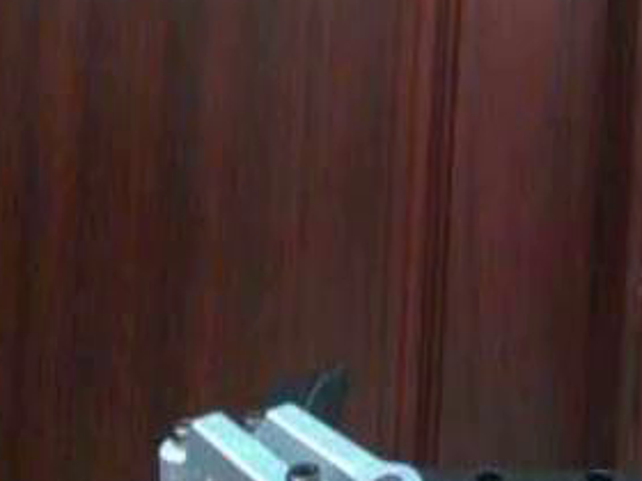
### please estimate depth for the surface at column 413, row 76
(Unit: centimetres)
56.3 centimetres

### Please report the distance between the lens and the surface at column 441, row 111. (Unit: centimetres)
56.1 centimetres

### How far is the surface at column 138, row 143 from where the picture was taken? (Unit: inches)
23.8 inches

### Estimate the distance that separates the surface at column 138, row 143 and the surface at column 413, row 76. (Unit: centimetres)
21.1 centimetres

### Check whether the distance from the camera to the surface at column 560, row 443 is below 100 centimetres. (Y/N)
Y

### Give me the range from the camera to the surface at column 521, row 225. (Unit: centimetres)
55.6 centimetres

